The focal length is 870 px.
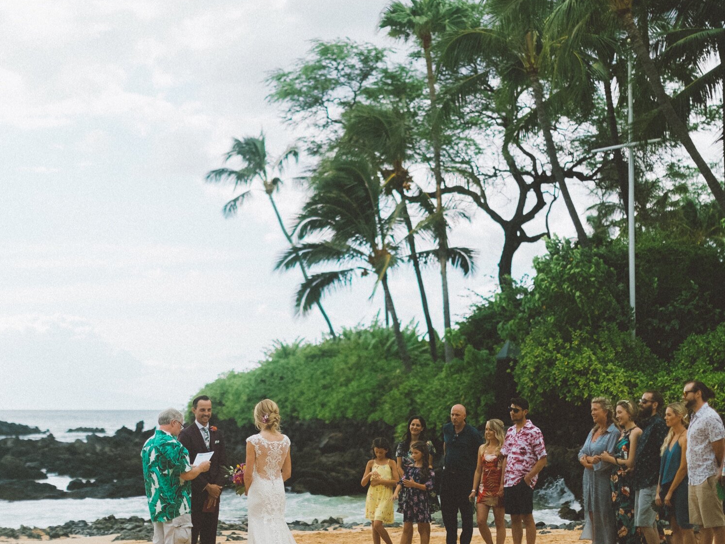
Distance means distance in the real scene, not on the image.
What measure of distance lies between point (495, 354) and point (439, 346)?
25.5 feet

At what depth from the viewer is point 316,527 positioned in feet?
49.5

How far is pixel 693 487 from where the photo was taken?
7370 mm

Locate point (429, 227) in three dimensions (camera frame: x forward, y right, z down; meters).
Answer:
(25.44, 1.96, -1.31)

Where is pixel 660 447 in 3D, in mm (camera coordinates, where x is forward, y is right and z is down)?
(7780, 2680, 1575)

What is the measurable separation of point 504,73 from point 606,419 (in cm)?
1577

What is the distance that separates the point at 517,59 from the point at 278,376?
14.4m

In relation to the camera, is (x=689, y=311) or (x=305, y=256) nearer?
(x=689, y=311)

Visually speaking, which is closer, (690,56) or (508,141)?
(690,56)

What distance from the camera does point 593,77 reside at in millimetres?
23874

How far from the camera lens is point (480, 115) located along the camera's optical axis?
29.2 meters

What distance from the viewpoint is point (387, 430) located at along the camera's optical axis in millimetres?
24408

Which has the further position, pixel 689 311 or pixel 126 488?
pixel 126 488

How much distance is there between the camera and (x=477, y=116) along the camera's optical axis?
2924 centimetres

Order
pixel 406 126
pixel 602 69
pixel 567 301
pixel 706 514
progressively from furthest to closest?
pixel 406 126
pixel 602 69
pixel 567 301
pixel 706 514

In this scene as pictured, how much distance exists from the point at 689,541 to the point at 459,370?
14.2 meters

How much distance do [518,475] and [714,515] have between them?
223 cm

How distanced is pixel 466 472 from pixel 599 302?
31.5 feet

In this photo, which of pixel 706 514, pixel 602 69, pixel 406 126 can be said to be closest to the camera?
pixel 706 514

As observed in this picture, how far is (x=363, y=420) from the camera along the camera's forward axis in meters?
25.6

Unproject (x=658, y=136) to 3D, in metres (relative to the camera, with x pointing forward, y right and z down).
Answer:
(19.83, 6.78, -3.11)

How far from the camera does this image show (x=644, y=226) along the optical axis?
27.5m

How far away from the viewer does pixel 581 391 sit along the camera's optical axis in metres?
17.4
